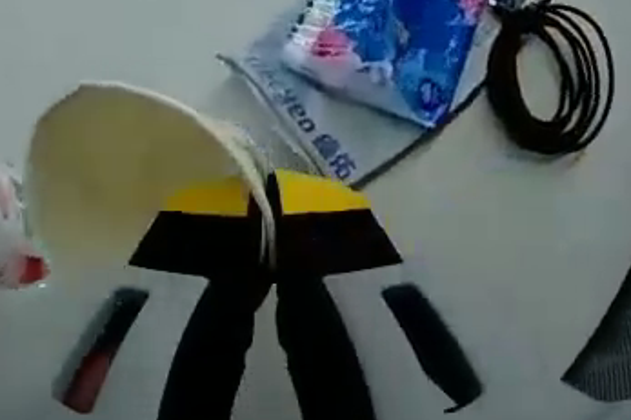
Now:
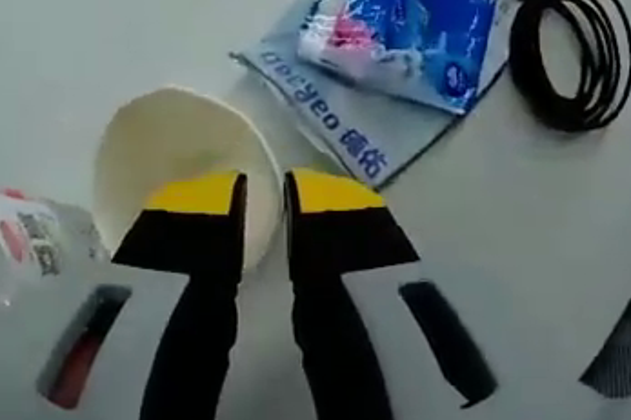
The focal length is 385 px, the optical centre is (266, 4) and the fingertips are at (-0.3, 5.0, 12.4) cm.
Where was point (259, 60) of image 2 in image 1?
[244, 64]
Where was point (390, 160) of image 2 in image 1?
[359, 165]
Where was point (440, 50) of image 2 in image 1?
[418, 66]
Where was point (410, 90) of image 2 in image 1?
[383, 100]
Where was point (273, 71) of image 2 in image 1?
[257, 75]
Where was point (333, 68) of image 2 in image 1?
[312, 75]
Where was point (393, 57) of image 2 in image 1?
[368, 68]
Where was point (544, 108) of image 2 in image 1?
[519, 129]
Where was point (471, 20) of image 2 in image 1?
[450, 40]
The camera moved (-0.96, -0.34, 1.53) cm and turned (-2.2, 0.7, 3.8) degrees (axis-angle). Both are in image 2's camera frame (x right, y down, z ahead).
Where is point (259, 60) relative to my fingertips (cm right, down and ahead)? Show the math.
Same point in image 1: (244, 64)
Lens distortion: small
Corrected for the turn = (244, 64) rotated by (2.2, -0.7, -3.8) degrees = (243, 50)
Shift in x = 243 - 259 = -16 px
Pixels from centre = 243 - 266 = -23 px
Depth = (focal length · move right - pixels from centre · move ahead) / shift = (385 · (-0.96) - (-23) · 1.53) / (-16) = (-369.6 - (-35.19)) / (-16) = -334.41 / (-16) = 20.9 cm
Right of the camera = (x - centre x) · depth / focal length = (259 - 266) · 20.9 / 385 = -0.4 cm
Down from the camera = (y - centre y) · depth / focal length = (60 - 4) · 20.9 / 385 = 3.0 cm
From the fingertips = (right, down, depth) - fingertips = (-0.4, 3.0, 20.9) - (-0.3, 5.0, 12.4) = (-0.1, -2.0, 8.5) cm
Is that point where the fingertips would close? no
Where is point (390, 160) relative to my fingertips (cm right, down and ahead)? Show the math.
Same point in image 1: (359, 165)
Lens distortion: too large to triangulate
Depth ≈ 17.6 cm
Right of the camera ≈ 6.3 cm
Down from the camera ≈ 7.9 cm
From the fingertips = (right, down, depth) - fingertips = (6.3, 7.9, 17.6) - (-0.3, 5.0, 12.4) = (6.6, 2.9, 5.2) cm
Is that point where the fingertips would close? no
